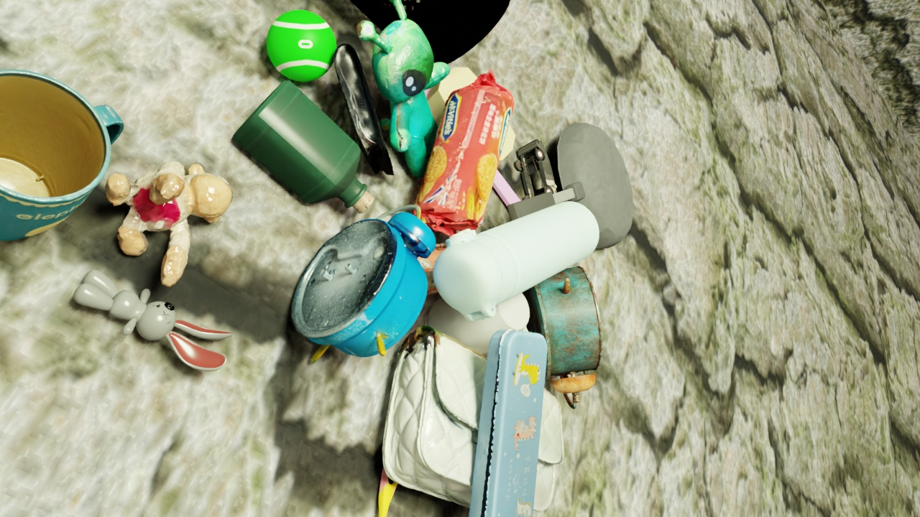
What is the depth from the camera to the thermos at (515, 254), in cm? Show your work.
Opposite edges: (437, 290), (599, 233)
True size across the line of sight ≈ 16.3 cm
Apparent size = sqrt((599 - 437)^2 + (290 - 233)^2) = 172 px
Focal length ≈ 660 px
Distance from the camera = focal length * true size / apparent size = 660 * 16.3 / 172 = 62.5 cm
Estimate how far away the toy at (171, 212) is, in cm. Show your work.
Opposite edges: (195, 163), (132, 256)
True size across the line of sight ≈ 8.6 cm
Apparent size = sqrt((195 - 132)^2 + (256 - 163)^2) = 112 px
Distance from the camera = focal length * true size / apparent size = 660 * 8.6 / 112 = 50.7 cm
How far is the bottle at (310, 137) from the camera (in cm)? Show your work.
Opposite edges: (256, 108), (365, 210)
True size across the line of sight ≈ 13.6 cm
Apparent size = sqrt((365 - 256)^2 + (210 - 108)^2) = 149 px
Distance from the camera = focal length * true size / apparent size = 660 * 13.6 / 149 = 60.2 cm
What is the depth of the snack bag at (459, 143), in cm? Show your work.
Opposite edges: (492, 72), (444, 234)
True size across the line of sight ≈ 17.8 cm
Apparent size = sqrt((492 - 444)^2 + (234 - 72)^2) = 169 px
Distance from the camera = focal length * true size / apparent size = 660 * 17.8 / 169 = 69.5 cm
